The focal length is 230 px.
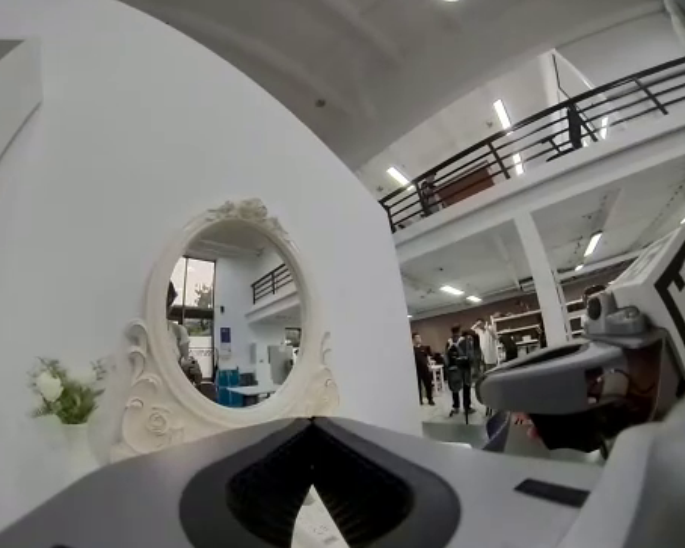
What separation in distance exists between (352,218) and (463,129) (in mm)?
5221

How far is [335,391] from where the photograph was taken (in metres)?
0.73

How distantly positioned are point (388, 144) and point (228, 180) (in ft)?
17.22

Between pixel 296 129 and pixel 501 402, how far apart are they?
145.8cm

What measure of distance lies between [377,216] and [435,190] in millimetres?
2637

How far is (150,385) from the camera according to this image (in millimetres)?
361

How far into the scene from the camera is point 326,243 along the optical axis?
3.254ft

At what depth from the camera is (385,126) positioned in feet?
15.03

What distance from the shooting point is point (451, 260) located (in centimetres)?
393.9

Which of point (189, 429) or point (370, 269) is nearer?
point (189, 429)

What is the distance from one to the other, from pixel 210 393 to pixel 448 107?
5.87 metres

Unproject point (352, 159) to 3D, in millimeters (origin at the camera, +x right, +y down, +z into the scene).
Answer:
(283, -2816, 5376)

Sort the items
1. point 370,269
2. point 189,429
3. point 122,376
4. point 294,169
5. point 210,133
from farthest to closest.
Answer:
1. point 370,269
2. point 294,169
3. point 210,133
4. point 189,429
5. point 122,376

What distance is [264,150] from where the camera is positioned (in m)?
0.92

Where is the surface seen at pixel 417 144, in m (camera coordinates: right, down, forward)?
(1.772, -3.018, 4.960)

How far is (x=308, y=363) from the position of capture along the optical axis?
2.309 ft

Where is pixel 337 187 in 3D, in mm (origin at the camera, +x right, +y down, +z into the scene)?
(-23, -484, 1252)

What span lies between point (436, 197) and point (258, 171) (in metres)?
3.54

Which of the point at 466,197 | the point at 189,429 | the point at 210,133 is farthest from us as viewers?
the point at 466,197

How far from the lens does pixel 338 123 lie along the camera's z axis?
14.755ft

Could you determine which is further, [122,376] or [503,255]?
[503,255]

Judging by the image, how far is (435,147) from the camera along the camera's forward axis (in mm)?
5003

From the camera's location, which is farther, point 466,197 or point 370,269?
point 466,197
